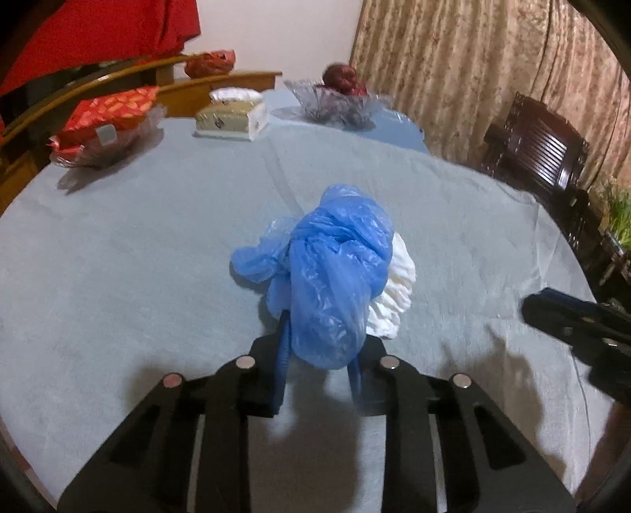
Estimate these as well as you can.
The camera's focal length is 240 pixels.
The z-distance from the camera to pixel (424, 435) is five centimetres.
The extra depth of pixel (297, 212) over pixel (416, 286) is five centimetres.
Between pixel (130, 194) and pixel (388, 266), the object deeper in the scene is pixel (130, 194).
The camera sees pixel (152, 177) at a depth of twenty-six centimetres.
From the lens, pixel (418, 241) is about twenty-three centimetres away.
